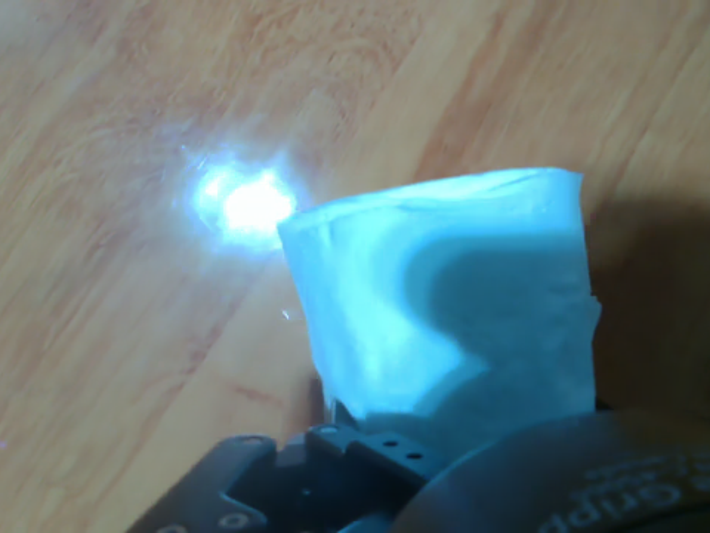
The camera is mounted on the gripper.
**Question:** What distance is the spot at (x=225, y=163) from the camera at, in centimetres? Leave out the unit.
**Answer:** 27.1

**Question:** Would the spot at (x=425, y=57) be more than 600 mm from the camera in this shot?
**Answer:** no

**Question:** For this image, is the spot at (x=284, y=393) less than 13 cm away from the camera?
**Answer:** no

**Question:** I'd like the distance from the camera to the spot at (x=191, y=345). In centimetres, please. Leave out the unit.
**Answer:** 27.4

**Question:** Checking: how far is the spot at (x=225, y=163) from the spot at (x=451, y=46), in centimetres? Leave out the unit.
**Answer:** 10.3

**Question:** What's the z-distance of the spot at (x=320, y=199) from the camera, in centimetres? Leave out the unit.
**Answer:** 27.3

